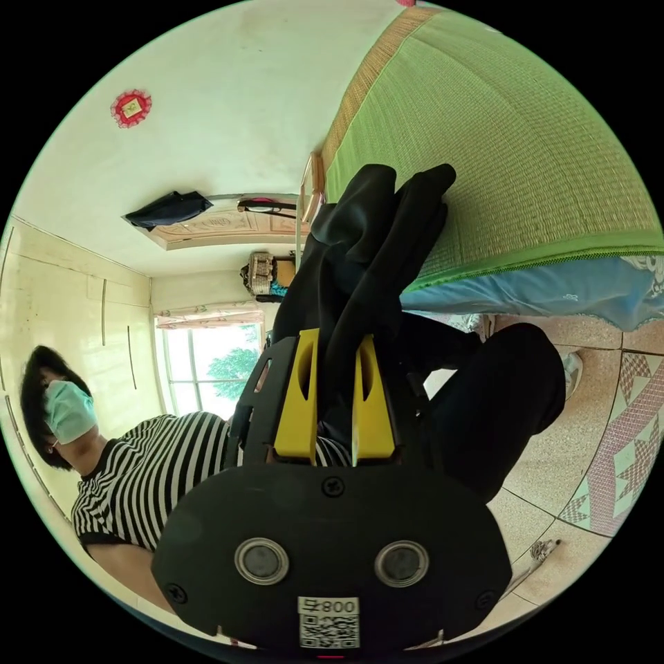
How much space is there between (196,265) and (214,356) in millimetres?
2136

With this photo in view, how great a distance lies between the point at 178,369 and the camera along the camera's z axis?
3.964 metres

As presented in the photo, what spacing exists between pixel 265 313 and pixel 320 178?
11.286 feet

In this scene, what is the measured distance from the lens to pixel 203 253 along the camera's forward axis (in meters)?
2.820

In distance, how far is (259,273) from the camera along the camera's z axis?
3138 mm

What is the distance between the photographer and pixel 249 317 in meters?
4.046

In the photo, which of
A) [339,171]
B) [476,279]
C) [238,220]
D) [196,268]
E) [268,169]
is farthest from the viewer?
[196,268]

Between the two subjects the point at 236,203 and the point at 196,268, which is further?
the point at 196,268

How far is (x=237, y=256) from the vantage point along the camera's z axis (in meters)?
3.216

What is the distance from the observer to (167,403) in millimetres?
3745

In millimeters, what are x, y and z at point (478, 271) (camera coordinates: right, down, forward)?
(212, -98, 231)

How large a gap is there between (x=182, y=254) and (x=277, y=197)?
236.6 centimetres

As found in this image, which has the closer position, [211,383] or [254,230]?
[254,230]

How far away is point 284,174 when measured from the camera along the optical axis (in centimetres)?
136.0

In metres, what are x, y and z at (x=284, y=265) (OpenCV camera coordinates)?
(-0.950, -1.360, 3.436)

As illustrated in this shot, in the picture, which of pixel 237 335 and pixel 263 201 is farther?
pixel 237 335

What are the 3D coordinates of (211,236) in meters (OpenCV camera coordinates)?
(-1.965, -1.607, 2.470)

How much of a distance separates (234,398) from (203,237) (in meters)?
3.657

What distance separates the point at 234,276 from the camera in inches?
153.44

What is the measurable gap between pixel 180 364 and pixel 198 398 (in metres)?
0.998

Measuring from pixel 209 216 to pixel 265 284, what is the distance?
155.7cm

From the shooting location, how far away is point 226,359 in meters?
4.248

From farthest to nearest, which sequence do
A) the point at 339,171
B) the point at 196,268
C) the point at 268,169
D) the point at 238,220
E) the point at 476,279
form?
the point at 196,268, the point at 238,220, the point at 268,169, the point at 339,171, the point at 476,279
